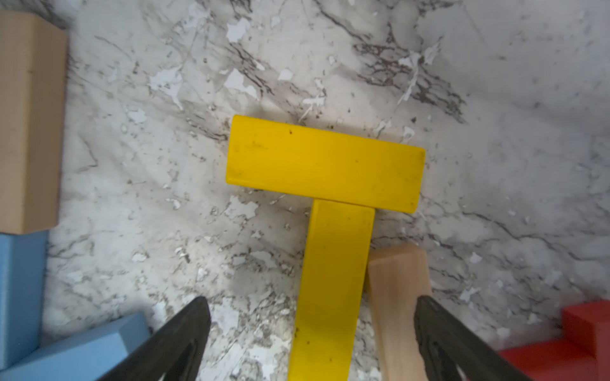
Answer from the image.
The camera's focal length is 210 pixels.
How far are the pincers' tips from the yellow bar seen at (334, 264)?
about 2.3 centimetres

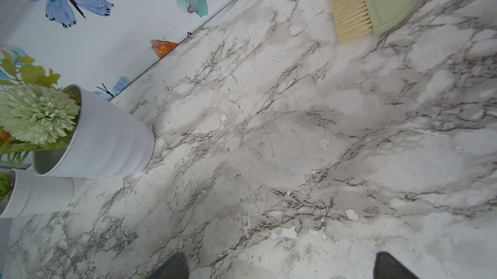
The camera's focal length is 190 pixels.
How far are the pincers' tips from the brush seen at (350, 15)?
about 28.1 centimetres

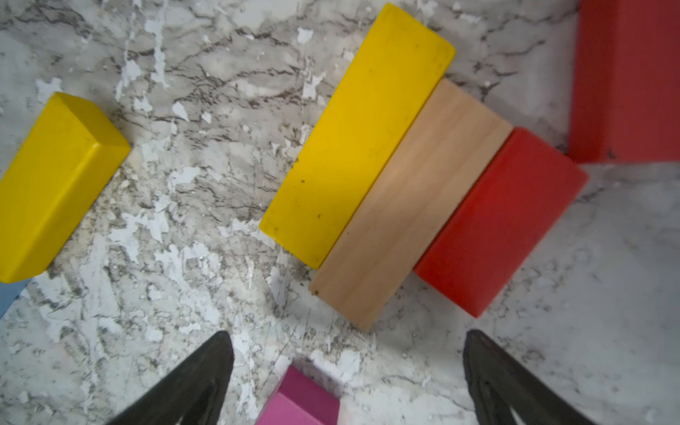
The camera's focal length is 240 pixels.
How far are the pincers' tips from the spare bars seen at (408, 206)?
about 5.8 centimetres

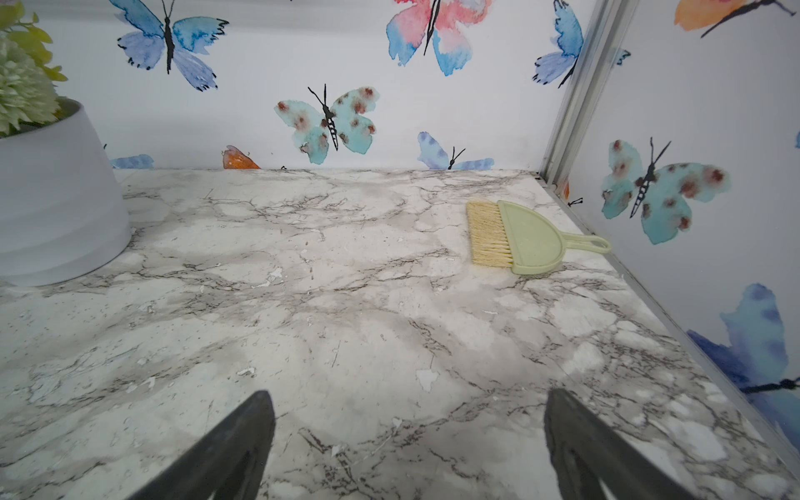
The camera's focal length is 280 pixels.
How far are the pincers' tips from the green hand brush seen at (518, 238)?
about 26.3 centimetres

